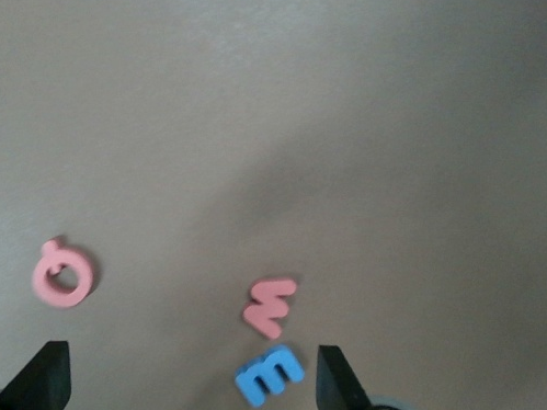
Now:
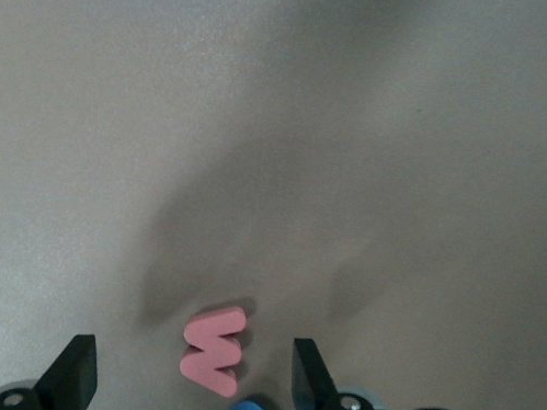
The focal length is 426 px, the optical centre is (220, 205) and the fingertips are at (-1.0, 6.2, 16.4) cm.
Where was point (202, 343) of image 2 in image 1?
[262, 299]
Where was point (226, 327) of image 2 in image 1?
[281, 290]
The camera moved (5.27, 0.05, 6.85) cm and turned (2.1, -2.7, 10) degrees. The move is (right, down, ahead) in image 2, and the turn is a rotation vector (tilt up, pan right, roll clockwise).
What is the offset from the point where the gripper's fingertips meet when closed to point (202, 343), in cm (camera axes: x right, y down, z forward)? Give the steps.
Same point in image 1: (262, 299)
Lens distortion: small
With the camera's turn undone = (262, 299) rotated by (-2.1, 2.7, -10) degrees = (300, 305)
Parallax in x = 300 - 202 = 98 px
Pixels from centre = 300 - 220 = 80 px
Depth = (focal length * move right - pixels from centre * move ahead) / parallax = (426 * 5.27 - 80 * 6.85) / 98 = (2245.02 - 548) / 98 = 1697.02 / 98 = 17.3 cm
Right of the camera = (x - centre x) * depth / focal length = (202 - 220) * 17.3 / 426 = -0.7 cm
Down from the camera = (y - centre y) * depth / focal length = (343 - 205) * 17.3 / 426 = 5.6 cm
From the fingertips = (right, down, depth) - fingertips = (-0.7, 5.6, 17.3) - (-1.0, 6.2, 16.4) = (0.3, -0.6, 0.9) cm
Is that point where the fingertips would close? maybe
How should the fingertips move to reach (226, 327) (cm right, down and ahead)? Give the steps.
Same point in image 1: (281, 290)
Lens distortion: small
With the camera's turn undone = (281, 290) rotated by (-2.1, 2.7, -10) degrees = (318, 293)
Parallax in x = 318 - 226 = 92 px
Pixels from centre = 318 - 220 = 98 px
Depth = (focal length * move right - pixels from centre * move ahead) / parallax = (426 * 5.27 - 98 * 6.85) / 92 = (2245.02 - 671.3) / 92 = 1573.72 / 92 = 17.1 cm
Right of the camera = (x - centre x) * depth / focal length = (226 - 220) * 17.1 / 426 = 0.2 cm
Down from the camera = (y - centre y) * depth / focal length = (327 - 205) * 17.1 / 426 = 4.9 cm
From the fingertips = (right, down, depth) - fingertips = (0.2, 4.9, 17.1) - (-1.0, 6.2, 16.4) = (1.2, -1.3, 0.7) cm
Is that point where the fingertips would close? maybe
